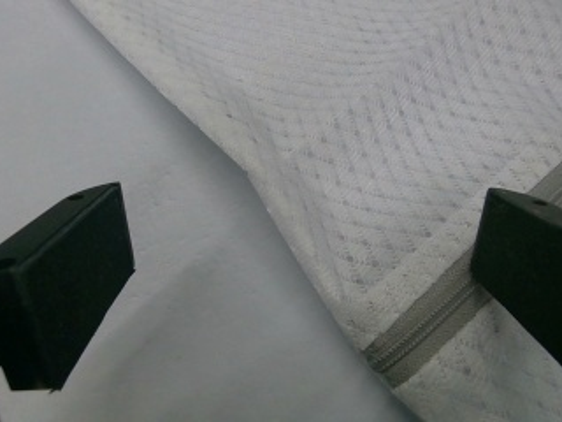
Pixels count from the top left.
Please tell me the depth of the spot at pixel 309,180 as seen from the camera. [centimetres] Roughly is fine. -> Somewhere near 13 centimetres.
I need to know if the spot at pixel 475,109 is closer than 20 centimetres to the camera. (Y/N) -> Y
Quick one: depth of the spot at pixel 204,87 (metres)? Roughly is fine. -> Roughly 0.15 metres from the viewpoint.
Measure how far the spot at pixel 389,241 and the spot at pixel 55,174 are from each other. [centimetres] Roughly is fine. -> Roughly 12 centimetres in a straight line.
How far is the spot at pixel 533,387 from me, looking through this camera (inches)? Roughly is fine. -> Somewhere near 4 inches.
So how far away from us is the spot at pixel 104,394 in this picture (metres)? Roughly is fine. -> Somewhere near 0.11 metres.
